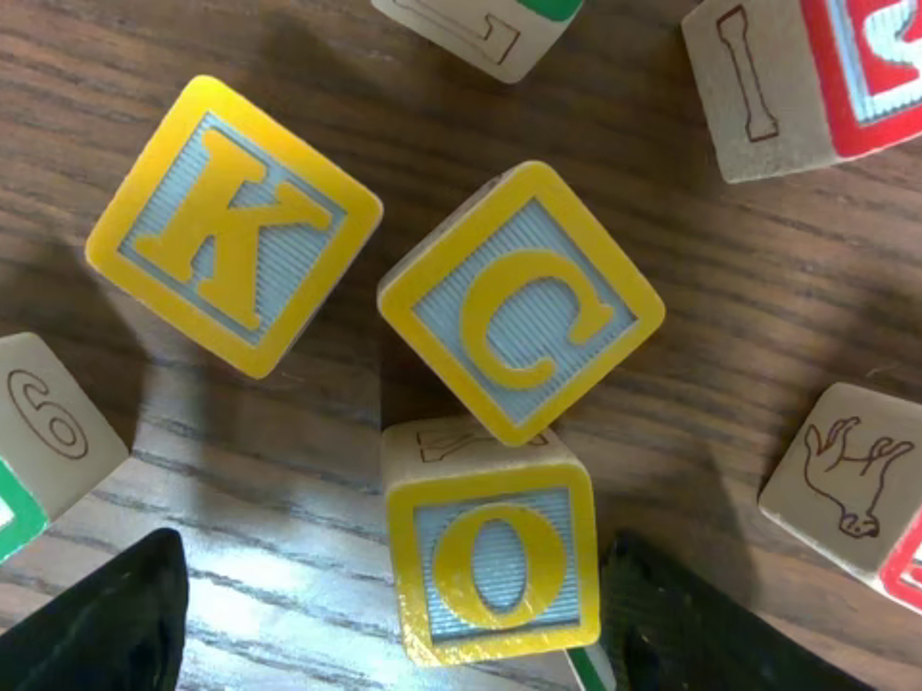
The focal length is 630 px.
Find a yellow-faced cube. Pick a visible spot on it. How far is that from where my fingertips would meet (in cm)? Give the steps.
Where the fingertips would meet: at (381, 567), depth: about 9.5 cm
Yellow-faced cube: at (235, 227), depth: about 8.2 cm
Forward = object depth - fingertip depth = 8.2 - 9.5 = -1.3 cm
Right of the fingertips: about -1.9 cm
Down from the fingertips: about -4.9 cm
Total distance = sqrt(forward^2 + right^2 + down^2) = sqrt((-1.3)^2 + (-1.9)^2 + (-4.9)^2) = 5.4 cm
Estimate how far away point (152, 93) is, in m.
0.109
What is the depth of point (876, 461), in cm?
10.1
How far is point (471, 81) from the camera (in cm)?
10.9
